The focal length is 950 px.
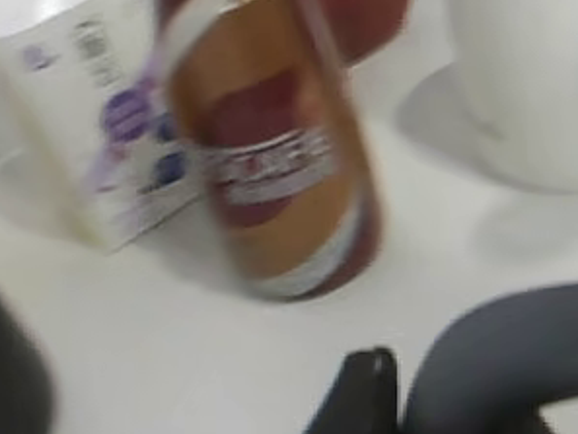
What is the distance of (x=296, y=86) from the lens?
27.6 cm

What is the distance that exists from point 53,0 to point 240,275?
10.9 centimetres

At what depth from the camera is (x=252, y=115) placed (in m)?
0.276

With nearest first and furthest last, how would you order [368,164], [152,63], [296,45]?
[296,45]
[368,164]
[152,63]

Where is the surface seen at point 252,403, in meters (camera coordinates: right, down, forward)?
(-0.010, 0.055, 0.290)

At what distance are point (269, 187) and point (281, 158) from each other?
1.1cm

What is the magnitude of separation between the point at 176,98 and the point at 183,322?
8.2cm

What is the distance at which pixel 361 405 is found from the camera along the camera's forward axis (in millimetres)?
101

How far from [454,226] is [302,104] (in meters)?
0.078

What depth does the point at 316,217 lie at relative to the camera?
296 millimetres

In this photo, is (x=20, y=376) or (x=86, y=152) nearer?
(x=20, y=376)

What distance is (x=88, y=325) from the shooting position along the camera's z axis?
1.118ft

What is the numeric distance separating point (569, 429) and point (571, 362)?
0.562 feet

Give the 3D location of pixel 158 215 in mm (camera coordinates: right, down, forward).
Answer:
(-49, -1, 370)

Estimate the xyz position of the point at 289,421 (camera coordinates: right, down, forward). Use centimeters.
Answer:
(0.0, 5.8, 28.0)

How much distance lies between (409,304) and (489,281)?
2.6 cm

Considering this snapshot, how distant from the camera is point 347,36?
41.7 centimetres

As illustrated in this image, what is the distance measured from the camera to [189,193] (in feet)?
1.230

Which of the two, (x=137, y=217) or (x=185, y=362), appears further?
(x=137, y=217)

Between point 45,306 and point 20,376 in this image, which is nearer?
point 20,376

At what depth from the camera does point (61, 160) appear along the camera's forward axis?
34.8 cm

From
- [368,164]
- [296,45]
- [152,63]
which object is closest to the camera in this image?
[296,45]

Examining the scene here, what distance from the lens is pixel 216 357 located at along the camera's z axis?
31.0 cm
